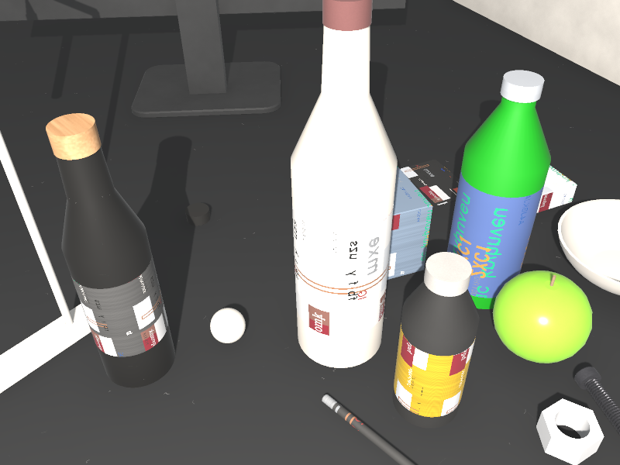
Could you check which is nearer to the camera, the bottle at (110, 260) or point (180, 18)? bottle at (110, 260)
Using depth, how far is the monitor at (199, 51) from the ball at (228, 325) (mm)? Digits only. 497
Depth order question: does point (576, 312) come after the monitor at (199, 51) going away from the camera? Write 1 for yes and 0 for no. 0
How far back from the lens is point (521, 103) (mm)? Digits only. 457
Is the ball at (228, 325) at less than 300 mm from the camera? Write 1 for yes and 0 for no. 0
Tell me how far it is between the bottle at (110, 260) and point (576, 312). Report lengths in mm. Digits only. 356
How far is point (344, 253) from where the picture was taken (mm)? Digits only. 434
